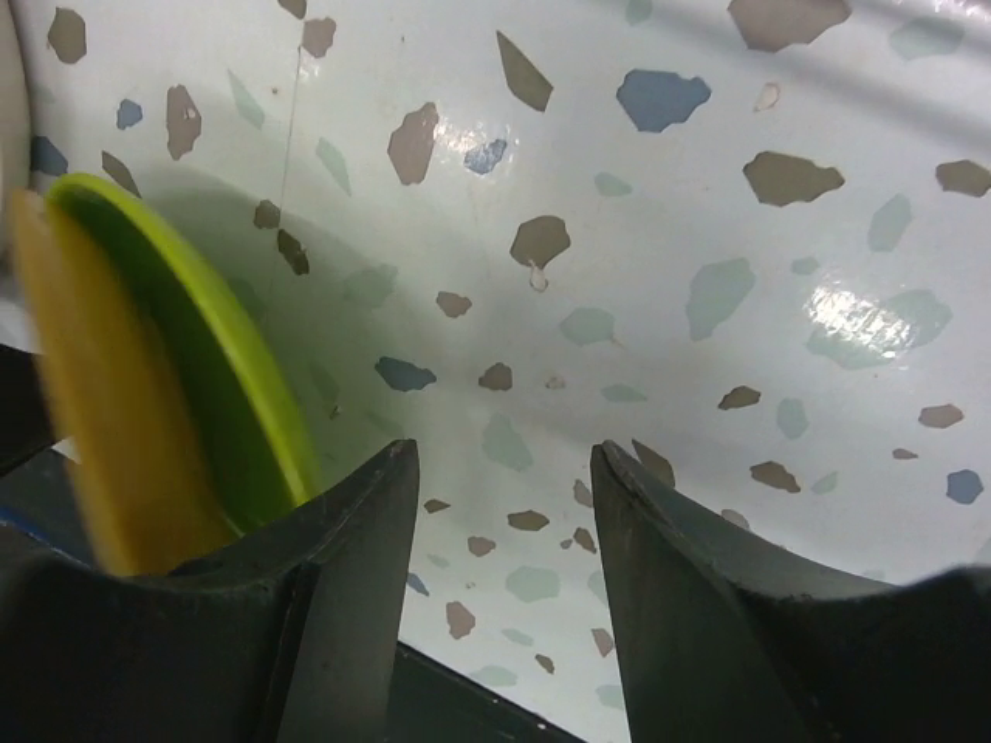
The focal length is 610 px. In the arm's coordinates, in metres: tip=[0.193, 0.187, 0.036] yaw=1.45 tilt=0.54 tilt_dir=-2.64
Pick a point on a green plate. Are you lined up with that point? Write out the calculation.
Green plate: at (219, 378)
Going straight down, the gripper lands at: (536, 402)
Offset right in the picture ≈ -0.074 m
Offset up in the picture ≈ 0.013 m
Picture right, in the arm's axes = (cos(yaw), sin(yaw)) = (cos(1.45), sin(1.45)) = (0.121, 0.993)
Picture up, in the arm's axes = (-sin(yaw), cos(yaw)) = (-0.993, 0.121)
Move = offset right × picture right + offset up × picture up = -0.074 × (0.121, 0.993) + 0.013 × (-0.993, 0.121) = (-0.022, -0.072) m
New position = tip + move = (0.193, 0.187) + (-0.022, -0.072) = (0.171, 0.115) m
Length of the move = √((-0.022)² + (-0.072)²) = 0.075 m
Lined up (within 0.02 m)? 0.075 ≥ 0.02, so no
